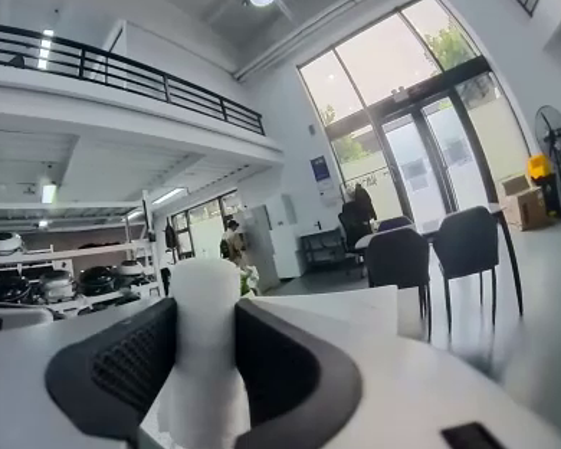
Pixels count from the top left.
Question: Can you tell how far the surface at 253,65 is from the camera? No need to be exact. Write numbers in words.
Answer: fourteen feet

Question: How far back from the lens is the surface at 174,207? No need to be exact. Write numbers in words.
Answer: twenty feet

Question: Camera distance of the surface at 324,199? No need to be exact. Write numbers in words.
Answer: fifteen feet

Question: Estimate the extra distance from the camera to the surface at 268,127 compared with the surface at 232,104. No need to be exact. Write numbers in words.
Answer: three feet

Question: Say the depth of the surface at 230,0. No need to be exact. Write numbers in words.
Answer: eleven feet

